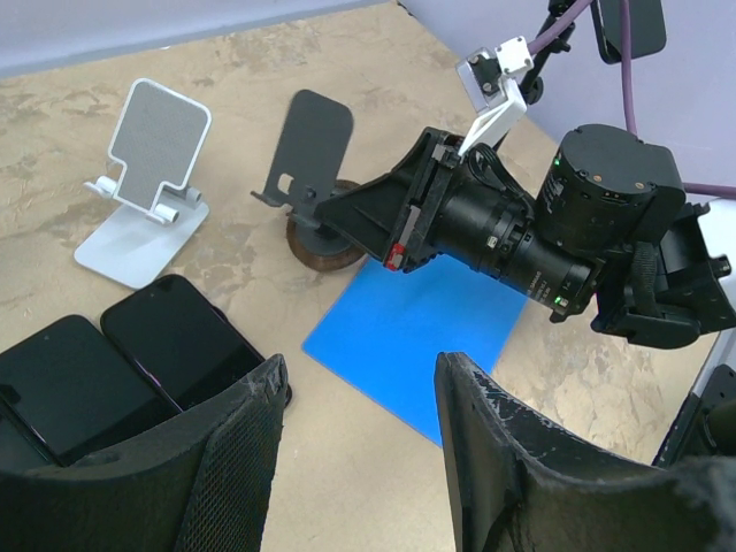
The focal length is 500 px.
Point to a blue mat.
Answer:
[420, 339]

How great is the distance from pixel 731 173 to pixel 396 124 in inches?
18.04

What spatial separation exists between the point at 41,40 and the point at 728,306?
665 mm

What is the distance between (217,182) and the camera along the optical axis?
19.98 inches

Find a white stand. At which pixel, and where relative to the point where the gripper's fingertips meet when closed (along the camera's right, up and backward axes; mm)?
(144, 184), offset (-175, 98, -247)

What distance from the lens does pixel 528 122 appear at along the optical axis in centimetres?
74.2

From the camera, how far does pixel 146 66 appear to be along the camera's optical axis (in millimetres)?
569

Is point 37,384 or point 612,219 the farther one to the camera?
point 37,384

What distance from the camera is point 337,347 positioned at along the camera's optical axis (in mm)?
442

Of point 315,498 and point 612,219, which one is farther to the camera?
point 315,498

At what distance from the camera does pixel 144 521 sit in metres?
0.064

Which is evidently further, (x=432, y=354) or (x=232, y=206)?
(x=232, y=206)

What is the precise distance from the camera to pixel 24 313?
1.265 feet

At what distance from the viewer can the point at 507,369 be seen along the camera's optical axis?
484 mm

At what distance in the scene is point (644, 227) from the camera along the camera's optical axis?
274mm

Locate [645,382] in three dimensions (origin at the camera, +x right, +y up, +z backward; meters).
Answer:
(0.308, -0.118, -0.527)

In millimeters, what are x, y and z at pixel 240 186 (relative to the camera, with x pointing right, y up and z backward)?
(-129, 91, -512)

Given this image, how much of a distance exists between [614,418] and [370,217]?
0.336 m

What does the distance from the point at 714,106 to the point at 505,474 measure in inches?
28.74

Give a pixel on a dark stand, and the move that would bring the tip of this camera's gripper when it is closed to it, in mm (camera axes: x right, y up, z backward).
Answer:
(311,138), offset (-45, 135, -246)
